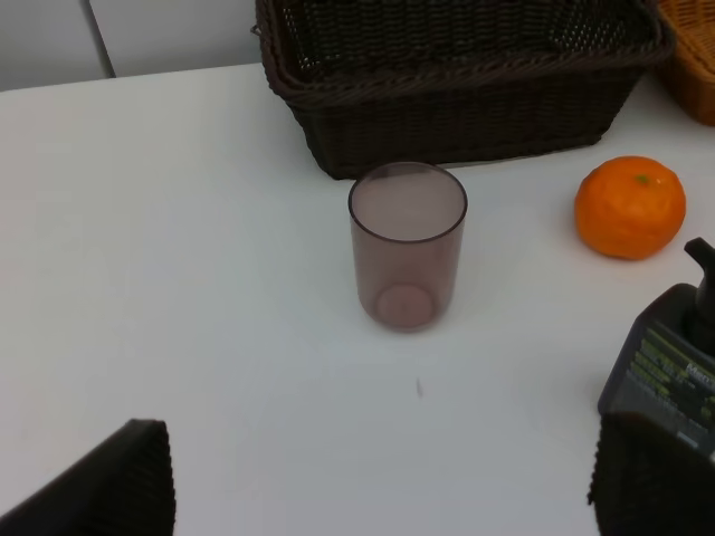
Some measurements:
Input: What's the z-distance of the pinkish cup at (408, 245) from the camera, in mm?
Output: 376
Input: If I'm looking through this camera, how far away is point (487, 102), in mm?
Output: 498
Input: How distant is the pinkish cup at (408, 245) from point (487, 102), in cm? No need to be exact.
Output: 18
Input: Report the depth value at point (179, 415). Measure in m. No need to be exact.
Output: 0.42
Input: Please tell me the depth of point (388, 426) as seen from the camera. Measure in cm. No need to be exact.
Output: 41
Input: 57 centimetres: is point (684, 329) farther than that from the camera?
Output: nope
